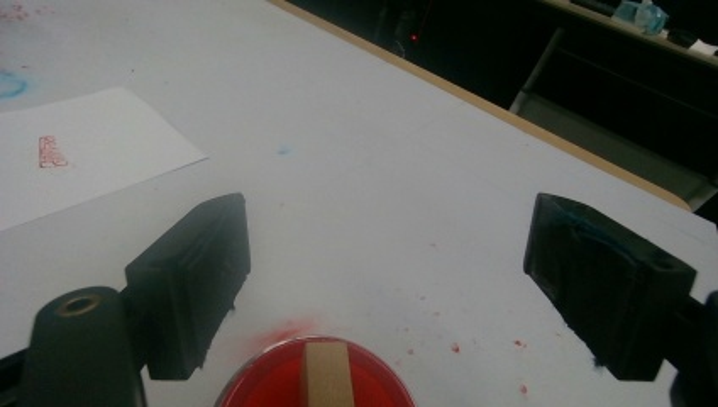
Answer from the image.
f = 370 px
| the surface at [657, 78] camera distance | 127.2 centimetres |
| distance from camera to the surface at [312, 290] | 19.2 centimetres |
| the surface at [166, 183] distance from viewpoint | 22.2 centimetres |
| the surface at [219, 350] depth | 15.8 centimetres |
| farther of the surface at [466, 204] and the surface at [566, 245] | The surface at [466, 204] |
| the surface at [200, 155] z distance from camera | 25.1 centimetres |
